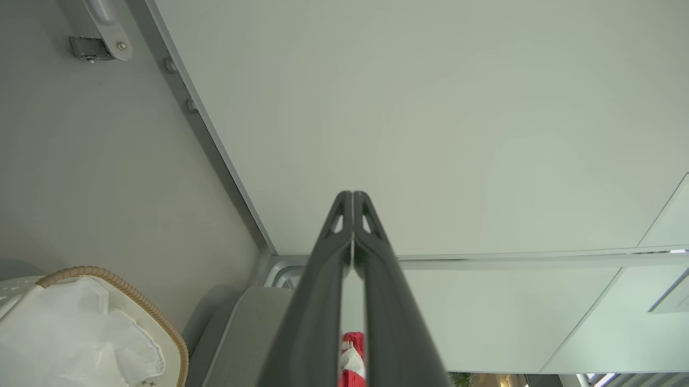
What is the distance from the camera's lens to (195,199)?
671mm

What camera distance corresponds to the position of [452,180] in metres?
0.655

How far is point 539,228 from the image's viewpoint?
70.6cm

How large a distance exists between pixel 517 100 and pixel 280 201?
0.632 meters

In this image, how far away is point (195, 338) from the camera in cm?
62.3

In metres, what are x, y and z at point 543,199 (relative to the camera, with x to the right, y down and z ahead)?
(0.498, 0.038, 0.642)

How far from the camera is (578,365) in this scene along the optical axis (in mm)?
1136

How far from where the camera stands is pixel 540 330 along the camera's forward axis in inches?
38.92

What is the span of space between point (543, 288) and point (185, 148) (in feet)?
3.794

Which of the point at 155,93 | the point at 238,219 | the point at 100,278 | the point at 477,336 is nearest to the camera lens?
the point at 100,278

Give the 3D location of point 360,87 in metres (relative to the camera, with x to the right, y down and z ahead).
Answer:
(0.032, -0.203, 0.546)

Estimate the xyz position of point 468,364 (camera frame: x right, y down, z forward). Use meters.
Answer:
(0.602, 0.883, 1.240)

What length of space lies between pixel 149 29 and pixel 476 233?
0.970 metres

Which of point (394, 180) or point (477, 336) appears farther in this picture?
point (477, 336)

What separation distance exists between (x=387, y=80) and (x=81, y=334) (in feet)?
2.159

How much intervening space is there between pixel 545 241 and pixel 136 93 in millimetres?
1084

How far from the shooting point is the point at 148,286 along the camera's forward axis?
51.8cm

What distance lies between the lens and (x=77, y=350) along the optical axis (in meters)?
0.344

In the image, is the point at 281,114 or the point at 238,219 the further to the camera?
the point at 238,219

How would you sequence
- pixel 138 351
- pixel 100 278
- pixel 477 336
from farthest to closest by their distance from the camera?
1. pixel 477 336
2. pixel 138 351
3. pixel 100 278

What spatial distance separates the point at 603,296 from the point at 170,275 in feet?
4.254

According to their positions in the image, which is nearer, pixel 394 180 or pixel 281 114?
pixel 281 114

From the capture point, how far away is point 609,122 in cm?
51.1
